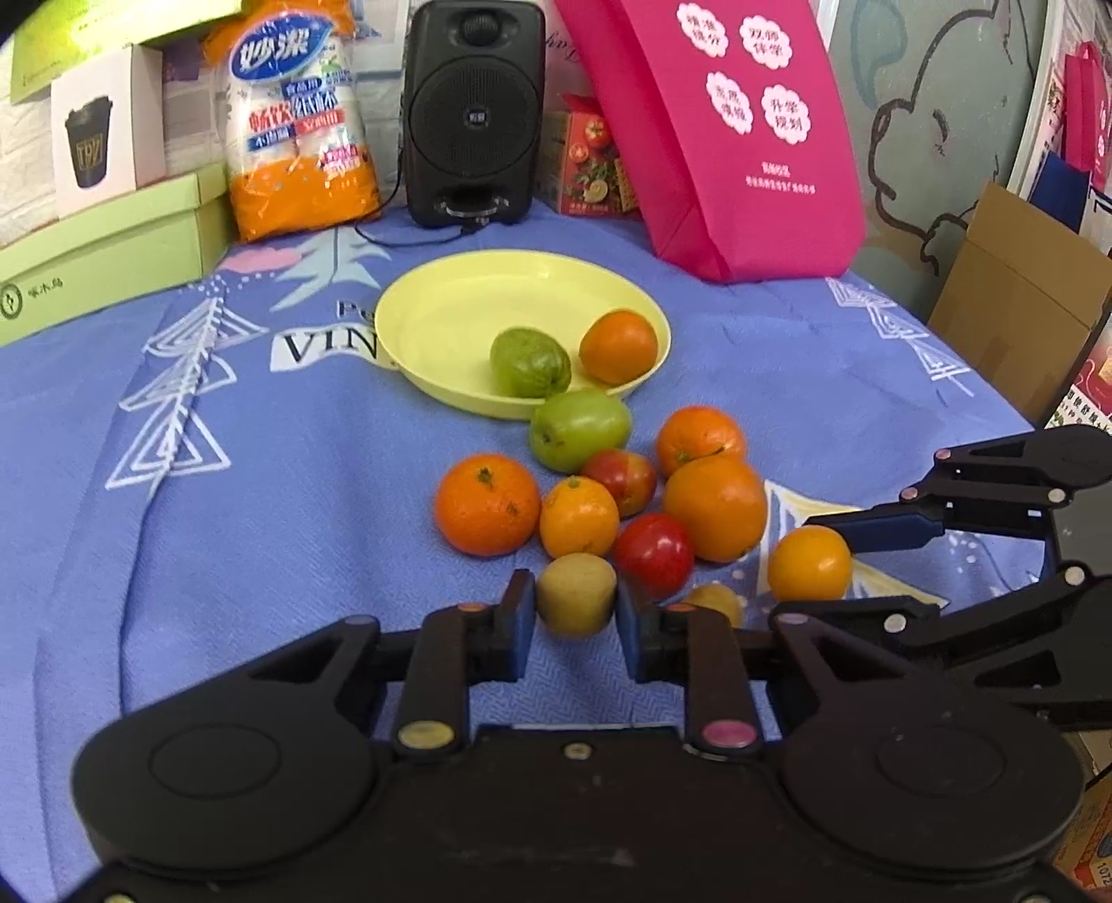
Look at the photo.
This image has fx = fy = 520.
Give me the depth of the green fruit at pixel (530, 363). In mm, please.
252 mm
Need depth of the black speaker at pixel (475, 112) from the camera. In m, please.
0.371 m
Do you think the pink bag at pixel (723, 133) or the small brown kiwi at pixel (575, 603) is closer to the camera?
the small brown kiwi
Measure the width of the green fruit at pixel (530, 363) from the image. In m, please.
0.041 m
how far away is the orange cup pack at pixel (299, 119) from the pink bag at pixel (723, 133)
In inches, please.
15.4 in
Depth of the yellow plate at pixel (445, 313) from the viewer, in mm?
324 mm
